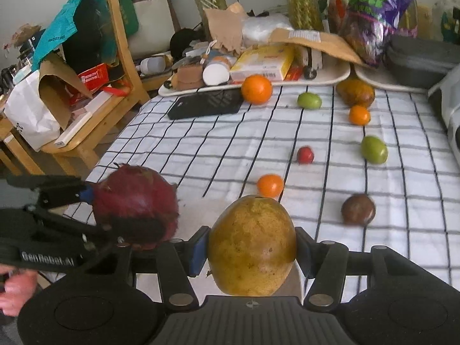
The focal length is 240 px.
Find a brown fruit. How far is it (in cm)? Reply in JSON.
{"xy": [252, 246], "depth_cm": 10.6}
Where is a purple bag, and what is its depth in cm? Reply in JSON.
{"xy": [376, 9], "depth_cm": 30.5}
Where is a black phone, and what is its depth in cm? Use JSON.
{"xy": [216, 102], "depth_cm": 41.7}
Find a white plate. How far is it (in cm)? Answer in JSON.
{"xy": [337, 70], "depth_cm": 40.7}
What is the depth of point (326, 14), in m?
0.649
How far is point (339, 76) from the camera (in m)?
0.385
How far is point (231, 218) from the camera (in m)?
0.118
